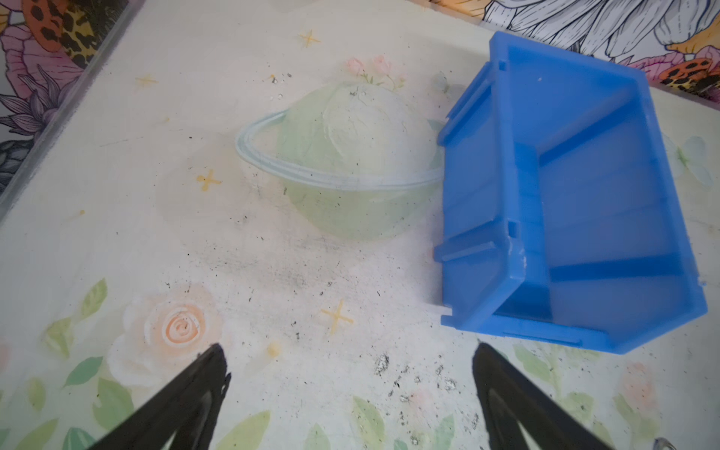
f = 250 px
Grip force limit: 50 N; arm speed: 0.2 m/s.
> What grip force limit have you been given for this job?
The grip force limit is 50 N.
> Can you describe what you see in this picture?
A blue plastic bin and a pale green translucent rounded object with a band around it sit on a white floral-patterned surface, with two dark gripper fingers at the bottom edge.
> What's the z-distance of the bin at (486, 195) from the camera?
8.2 in
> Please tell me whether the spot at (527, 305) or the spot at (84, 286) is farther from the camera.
the spot at (527, 305)
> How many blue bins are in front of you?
Just one
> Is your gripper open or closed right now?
It's open
